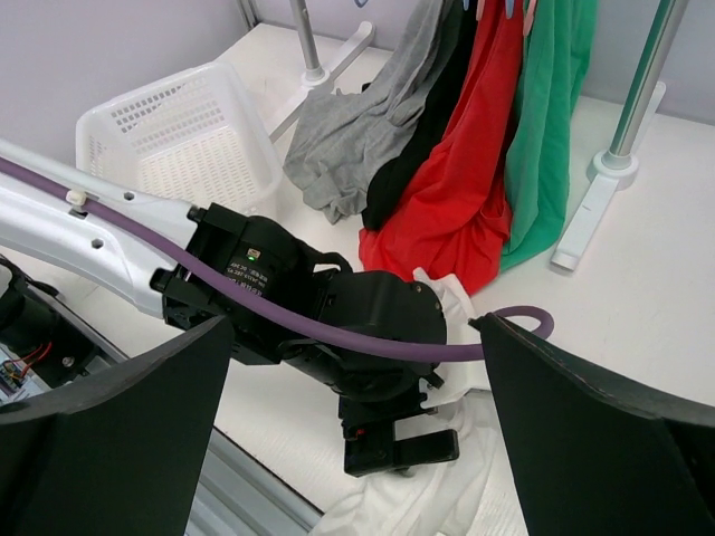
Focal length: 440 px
you're the gripper. is the red garment seen at 450,222 less than 70 centimetres from your fingertips? Yes or no?
yes
